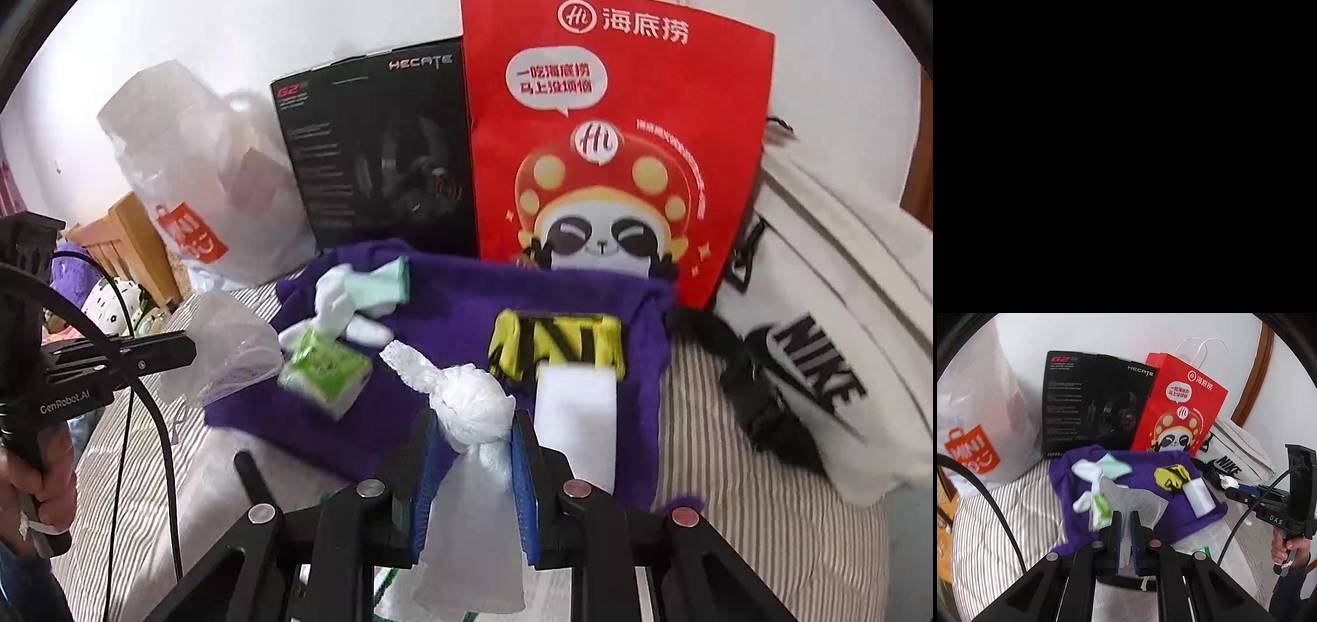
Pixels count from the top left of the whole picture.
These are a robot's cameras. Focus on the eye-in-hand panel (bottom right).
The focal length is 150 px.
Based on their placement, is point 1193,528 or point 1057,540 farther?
point 1193,528

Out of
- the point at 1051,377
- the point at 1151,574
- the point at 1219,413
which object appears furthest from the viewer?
the point at 1219,413

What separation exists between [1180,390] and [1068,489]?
30.7 cm

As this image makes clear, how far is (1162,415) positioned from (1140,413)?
55mm

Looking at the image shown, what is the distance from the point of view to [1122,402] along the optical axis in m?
0.262

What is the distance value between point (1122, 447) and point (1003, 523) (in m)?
0.295

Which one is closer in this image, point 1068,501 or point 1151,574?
point 1151,574

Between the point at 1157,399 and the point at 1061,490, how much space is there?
26.3cm

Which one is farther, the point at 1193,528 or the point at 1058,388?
the point at 1193,528

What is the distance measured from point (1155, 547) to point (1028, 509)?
23.1 centimetres

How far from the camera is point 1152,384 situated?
0.822 ft

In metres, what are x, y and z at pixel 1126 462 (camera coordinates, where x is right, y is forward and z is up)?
(0.005, 0.340, 0.034)

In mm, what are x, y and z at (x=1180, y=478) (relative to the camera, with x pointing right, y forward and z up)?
(134, 335, -2)

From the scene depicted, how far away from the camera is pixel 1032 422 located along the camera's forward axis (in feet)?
0.754

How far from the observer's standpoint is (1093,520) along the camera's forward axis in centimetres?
21.4

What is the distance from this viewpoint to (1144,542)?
3.12 inches

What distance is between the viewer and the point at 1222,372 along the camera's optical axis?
34.5cm

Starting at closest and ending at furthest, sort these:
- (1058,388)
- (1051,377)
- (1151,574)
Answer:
(1151,574), (1051,377), (1058,388)

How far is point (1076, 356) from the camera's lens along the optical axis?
0.545 feet

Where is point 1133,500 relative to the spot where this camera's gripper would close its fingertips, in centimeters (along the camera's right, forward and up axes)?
(0.9, 1.9, 1.1)

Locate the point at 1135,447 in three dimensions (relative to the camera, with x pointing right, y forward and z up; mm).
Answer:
(27, 357, 74)

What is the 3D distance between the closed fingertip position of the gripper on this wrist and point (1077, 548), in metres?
0.083

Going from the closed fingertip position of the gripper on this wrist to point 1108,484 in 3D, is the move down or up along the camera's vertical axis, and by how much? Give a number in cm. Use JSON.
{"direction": "up", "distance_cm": 2.7}

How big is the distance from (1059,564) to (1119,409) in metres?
0.279

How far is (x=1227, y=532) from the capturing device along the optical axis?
0.278 m

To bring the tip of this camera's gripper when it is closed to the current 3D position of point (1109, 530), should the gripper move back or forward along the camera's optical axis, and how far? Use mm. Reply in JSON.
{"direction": "back", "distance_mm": 34}

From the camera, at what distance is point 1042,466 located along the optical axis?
285mm
